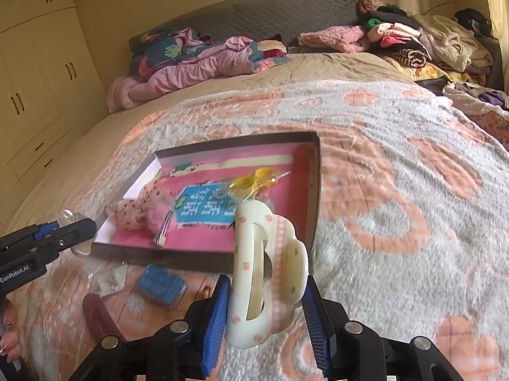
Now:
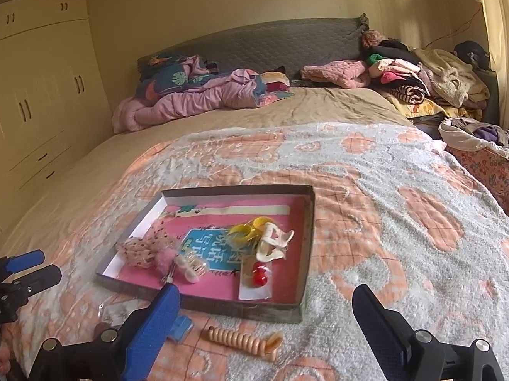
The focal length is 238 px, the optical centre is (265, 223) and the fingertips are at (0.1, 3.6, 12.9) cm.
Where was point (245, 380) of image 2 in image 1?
[248, 349]
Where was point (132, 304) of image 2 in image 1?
[121, 270]
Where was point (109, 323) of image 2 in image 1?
[98, 294]
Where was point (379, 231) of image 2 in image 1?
[392, 177]
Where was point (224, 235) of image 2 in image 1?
[221, 189]
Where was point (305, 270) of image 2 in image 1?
[313, 218]
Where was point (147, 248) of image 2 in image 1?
[138, 208]
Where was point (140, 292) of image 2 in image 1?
[130, 256]
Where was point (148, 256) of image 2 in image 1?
[139, 215]
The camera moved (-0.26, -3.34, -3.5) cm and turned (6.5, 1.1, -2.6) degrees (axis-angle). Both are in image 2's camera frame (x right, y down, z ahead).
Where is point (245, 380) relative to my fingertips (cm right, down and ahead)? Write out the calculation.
Match in image 1: (248, 349)
Lens distortion: too large to triangulate
Estimated depth ≈ 19.9 cm
Right of the camera ≈ -2.0 cm
Down from the camera ≈ 15.6 cm
From the fingertips = (right, down, depth) − fingertips = (-2.0, 15.6, 19.9) − (0.1, 3.6, 12.9) = (-2.1, 12.0, 7.0) cm
Would closing now pinch that exact spot? no
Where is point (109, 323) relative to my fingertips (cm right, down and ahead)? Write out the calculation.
Match in image 1: (98, 294)
Lens distortion: noticeable, but triangulation still works here
With the camera's turn undone = (98, 294) rotated by (-6.5, -1.1, 2.6) degrees = (80, 317)
Parallax in x = 80 − 109 = -29 px
Pixels from centre = 80 − 265 = -185 px
Depth = (focal length × move right − pixels from centre × move ahead) ÷ parallax = (238 × (-0.26) − (-185) × (-3.5)) ÷ (-29) = (-61.88 − 647.5) ÷ (-29) = -709.38 ÷ (-29) = 24.5 cm
Right of the camera ≈ -20.8 cm
Down from the camera ≈ 13.4 cm
From the fingertips = (right, down, depth) − fingertips = (-20.8, 13.4, 24.5) − (0.1, 3.6, 12.9) = (-20.9, 9.8, 11.6) cm
Would closing now pinch that exact spot? no
